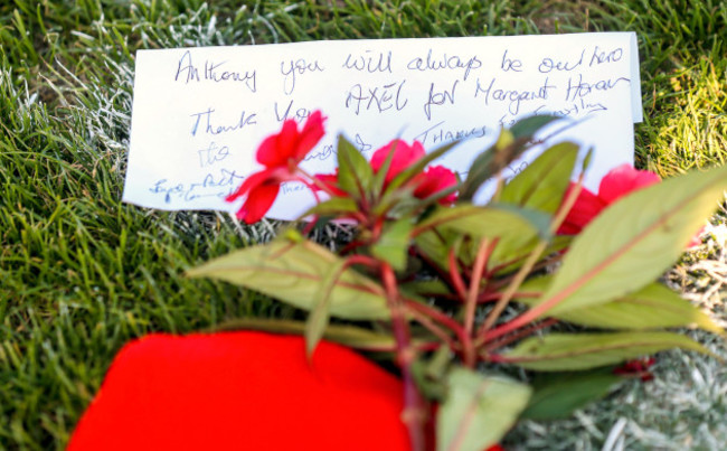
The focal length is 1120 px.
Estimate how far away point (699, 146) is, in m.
0.500
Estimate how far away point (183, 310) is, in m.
0.439
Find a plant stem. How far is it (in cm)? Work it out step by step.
Pixel: (473, 300)
Edge pixels: (464, 364), (484, 238)
Apparent span = sqrt((484 - 464)^2 + (364 - 238)^2) = 128 px
Actual span ≈ 4.3 cm
Depth = focal length * actual span / apparent span = 1120 * 4.3 / 128 = 37.6 cm
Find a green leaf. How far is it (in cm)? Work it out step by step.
Pixel: (593, 348)
Edge pixels: (503, 355), (711, 353)
Apparent span = sqrt((711 - 503)^2 + (355 - 353)^2) = 208 px
Actual span ≈ 7.1 cm
Depth = focal length * actual span / apparent span = 1120 * 7.1 / 208 = 38.2 cm
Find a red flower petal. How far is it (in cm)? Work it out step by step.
Pixel: (624, 182)
Edge pixels: (598, 190), (654, 174)
Apparent span = sqrt((654 - 598)^2 + (190 - 174)^2) = 58 px
Actual span ≈ 2.1 cm
Depth = focal length * actual span / apparent span = 1120 * 2.1 / 58 = 40.6 cm
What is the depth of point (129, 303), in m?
0.445
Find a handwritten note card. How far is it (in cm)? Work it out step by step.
Pixel: (369, 104)
Edge pixels: (132, 127), (638, 77)
Apparent span = sqrt((638 - 132)^2 + (127 - 77)^2) = 508 px
Actual span ≈ 23.3 cm
Depth = focal length * actual span / apparent span = 1120 * 23.3 / 508 = 51.4 cm
